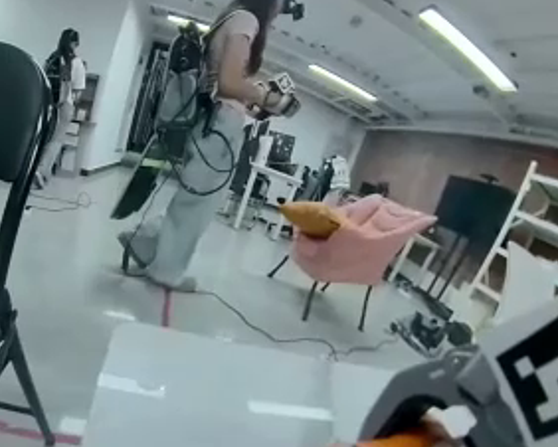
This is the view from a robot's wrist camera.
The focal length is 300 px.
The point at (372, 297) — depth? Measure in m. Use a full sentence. The camera depth at the point at (372, 297) is 2.91 m.
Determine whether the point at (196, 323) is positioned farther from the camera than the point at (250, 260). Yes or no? no
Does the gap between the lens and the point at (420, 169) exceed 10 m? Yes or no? no
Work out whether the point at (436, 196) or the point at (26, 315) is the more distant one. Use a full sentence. Checking the point at (436, 196) against the point at (26, 315), the farther from the camera turns out to be the point at (436, 196).
